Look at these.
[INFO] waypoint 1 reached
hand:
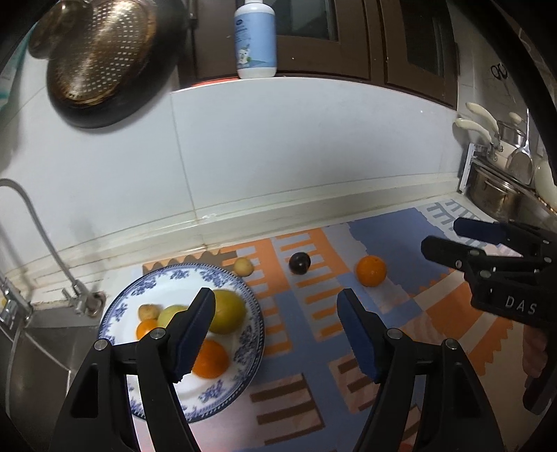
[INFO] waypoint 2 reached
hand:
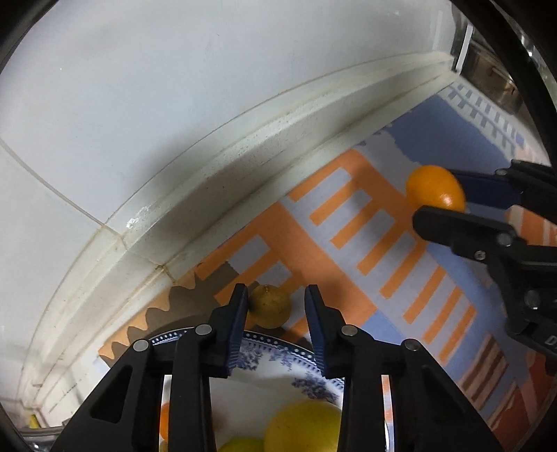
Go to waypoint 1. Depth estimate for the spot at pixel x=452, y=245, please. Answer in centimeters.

About 10.4 centimeters.

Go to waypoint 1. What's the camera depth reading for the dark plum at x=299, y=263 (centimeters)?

About 26.6 centimeters.

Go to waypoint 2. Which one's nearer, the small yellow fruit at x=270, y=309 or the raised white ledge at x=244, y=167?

The small yellow fruit.

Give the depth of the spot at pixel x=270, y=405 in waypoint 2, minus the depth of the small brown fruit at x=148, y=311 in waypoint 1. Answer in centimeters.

-10.2 centimeters.

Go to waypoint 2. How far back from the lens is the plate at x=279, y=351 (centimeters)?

About 11.1 centimeters.

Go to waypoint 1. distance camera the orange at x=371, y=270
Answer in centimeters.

About 23.6 centimeters.

